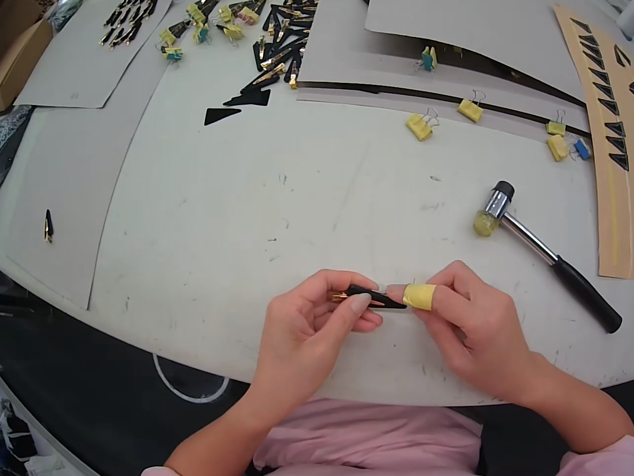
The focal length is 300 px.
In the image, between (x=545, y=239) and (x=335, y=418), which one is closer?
(x=545, y=239)

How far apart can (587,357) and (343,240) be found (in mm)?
322

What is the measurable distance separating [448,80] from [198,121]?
1.000 ft

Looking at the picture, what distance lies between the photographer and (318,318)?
0.850ft

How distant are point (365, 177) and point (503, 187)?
0.467 ft

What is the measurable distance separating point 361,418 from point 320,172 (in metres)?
0.29

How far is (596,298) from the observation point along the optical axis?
227 millimetres

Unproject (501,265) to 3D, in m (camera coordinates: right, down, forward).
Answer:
(0.183, 0.029, 0.262)

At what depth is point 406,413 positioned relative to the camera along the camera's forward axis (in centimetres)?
32.1

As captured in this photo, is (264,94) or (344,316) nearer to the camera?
(344,316)

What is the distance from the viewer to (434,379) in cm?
25.1

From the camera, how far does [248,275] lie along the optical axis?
0.29 m

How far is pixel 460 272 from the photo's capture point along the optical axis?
22.0 centimetres

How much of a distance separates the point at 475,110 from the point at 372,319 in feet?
0.82

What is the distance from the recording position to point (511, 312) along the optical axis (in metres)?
0.20

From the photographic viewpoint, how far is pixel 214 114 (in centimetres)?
33.9

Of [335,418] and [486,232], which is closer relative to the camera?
[486,232]

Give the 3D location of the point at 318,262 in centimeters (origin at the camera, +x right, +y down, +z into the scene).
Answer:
(0.1, 2.3, 28.8)

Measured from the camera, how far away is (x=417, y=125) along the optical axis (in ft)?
0.95

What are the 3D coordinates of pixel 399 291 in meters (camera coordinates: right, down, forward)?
(0.064, 0.043, 0.230)

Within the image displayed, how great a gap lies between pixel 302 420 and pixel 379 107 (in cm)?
39.1
